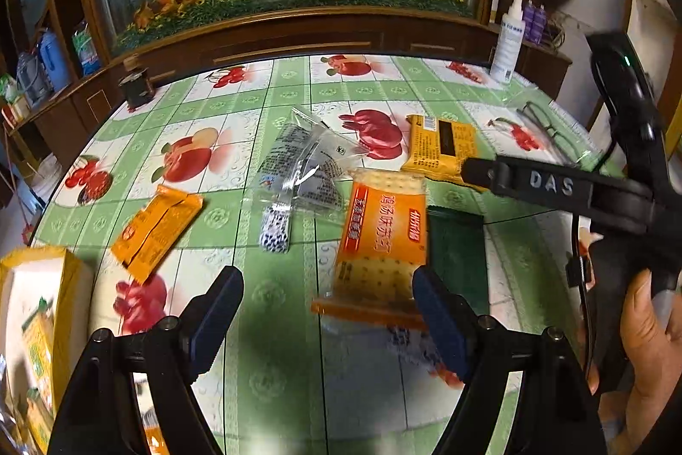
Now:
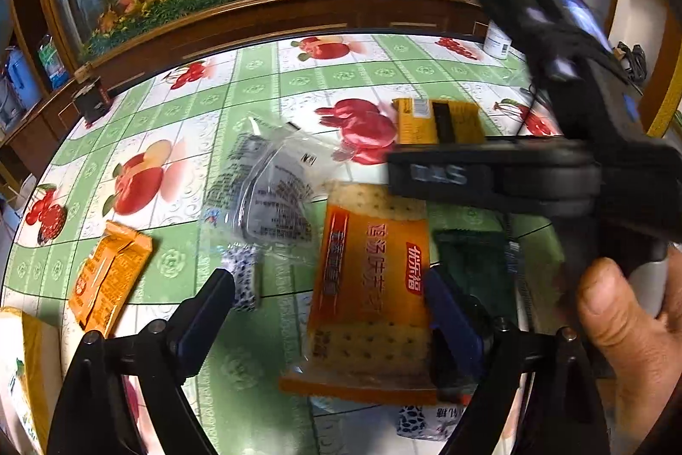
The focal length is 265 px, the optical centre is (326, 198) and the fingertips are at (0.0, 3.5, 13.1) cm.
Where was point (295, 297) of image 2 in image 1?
[316, 245]
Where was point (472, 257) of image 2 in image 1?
[454, 229]
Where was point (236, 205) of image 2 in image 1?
[290, 174]
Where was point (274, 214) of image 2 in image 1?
[319, 184]
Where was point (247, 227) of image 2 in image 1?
[298, 191]
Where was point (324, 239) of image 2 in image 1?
[350, 204]
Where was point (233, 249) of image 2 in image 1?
[277, 207]
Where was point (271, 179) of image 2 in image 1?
[318, 159]
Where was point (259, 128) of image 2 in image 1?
[300, 122]
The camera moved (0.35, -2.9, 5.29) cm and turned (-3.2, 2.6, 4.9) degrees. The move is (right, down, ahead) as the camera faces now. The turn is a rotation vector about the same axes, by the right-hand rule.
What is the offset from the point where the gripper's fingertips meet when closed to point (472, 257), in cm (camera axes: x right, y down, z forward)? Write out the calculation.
Match in image 1: (454, 229)
Lens distortion: too large to triangulate
Estimated depth ~ 13.2 cm
Right of the camera ~ 8.4 cm
Down from the camera ~ 3.4 cm
From the fingertips = (right, down, depth) - fingertips = (8.4, 3.4, 13.2) - (0.0, 3.5, 13.1) = (8.4, -0.1, 0.1) cm
Between the fingers? no
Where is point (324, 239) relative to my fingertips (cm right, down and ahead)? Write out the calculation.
Match in image 1: (350, 204)
Lens distortion: small
Without the rotation = (350, 204) rotated by (3.2, -2.6, -4.9) degrees = (338, 188)
Parallax in y = 188 - 239 = -51 px
Pixels from centre = 188 - 198 = -10 px
Depth = (focal length * move down - pixels from centre * move ahead) / parallax = (265 * (-2.9) - (-10) * 5.29) / (-51) = (-768.5 - (-52.9)) / (-51) = -715.6 / (-51) = 14.0 cm
Right of the camera = (x - centre x) * depth / focal length = (324 - 326) * 14.0 / 265 = -0.1 cm
Down from the camera = (y - centre y) * depth / focal length = (239 - 198) * 14.0 / 265 = 2.2 cm
From the fingertips = (right, down, depth) - fingertips = (-0.1, 2.2, 14.0) - (0.0, 3.5, 13.1) = (-0.1, -1.3, 0.9) cm
Between the fingers? maybe
